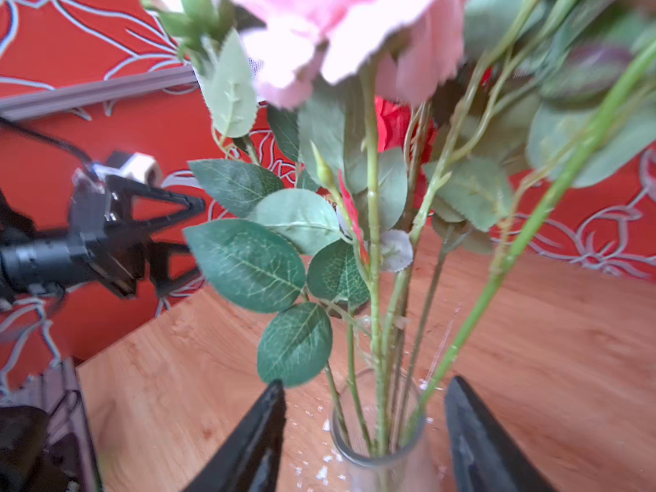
(1) how far up or down should you move the gripper, in its own frame, to line up on the green flower stem seen at 591,140? Use cm.
Solution: up by 6.9 centimeters
(2) left or right to line up w/ the green flower stem seen at 591,140?
Solution: right
(3) Robot, how far forward along the tool axis is the green flower stem seen at 591,140 from your fingertips? Use cm.
Solution: roughly 3.3 centimeters
